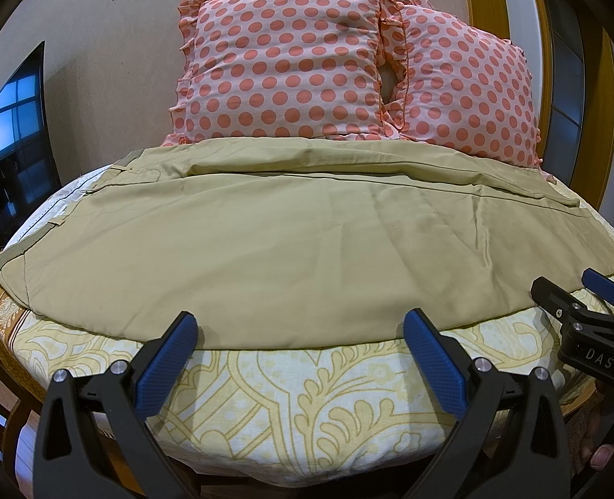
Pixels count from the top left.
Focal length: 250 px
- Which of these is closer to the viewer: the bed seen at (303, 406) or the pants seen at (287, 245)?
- the bed
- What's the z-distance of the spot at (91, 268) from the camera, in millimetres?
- 135 millimetres
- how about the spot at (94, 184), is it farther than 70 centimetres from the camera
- no
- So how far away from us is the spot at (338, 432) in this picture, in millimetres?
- 75 millimetres
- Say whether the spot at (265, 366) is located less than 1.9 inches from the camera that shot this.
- no
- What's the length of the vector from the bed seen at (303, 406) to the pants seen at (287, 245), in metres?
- 0.107 metres
